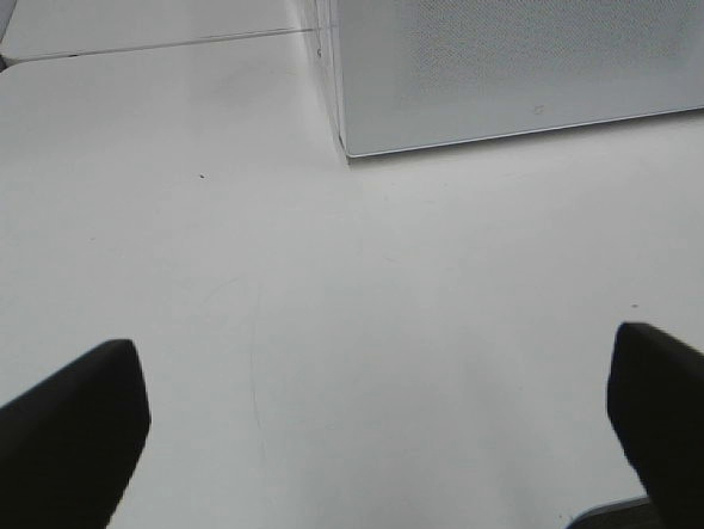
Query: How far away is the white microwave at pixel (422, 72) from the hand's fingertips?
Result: 42 centimetres
